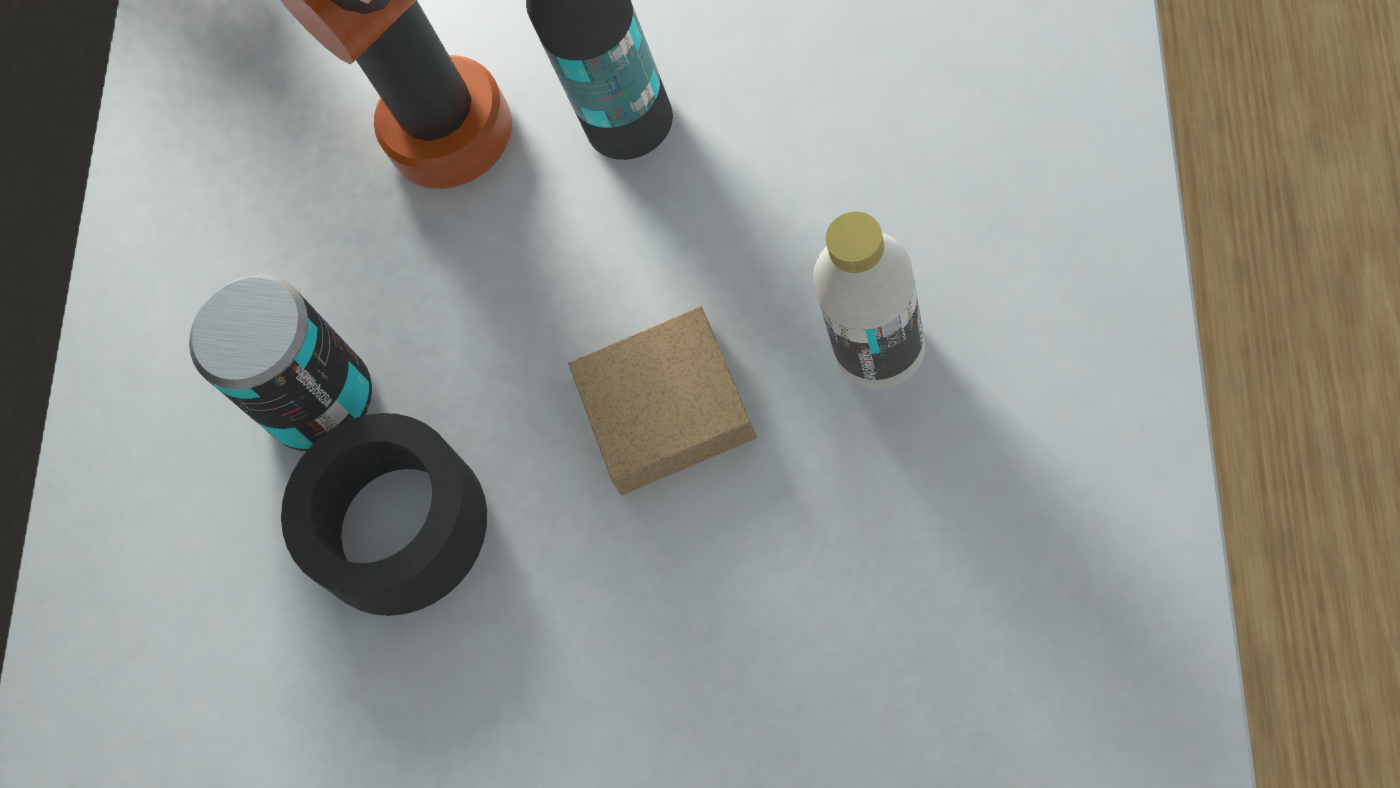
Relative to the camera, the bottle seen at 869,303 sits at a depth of 90cm.
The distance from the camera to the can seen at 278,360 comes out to 95cm.
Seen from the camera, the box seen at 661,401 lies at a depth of 99cm.
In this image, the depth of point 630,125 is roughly 106cm.
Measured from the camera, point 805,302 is 103cm away.
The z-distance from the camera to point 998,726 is 90cm.
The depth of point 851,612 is 94cm.
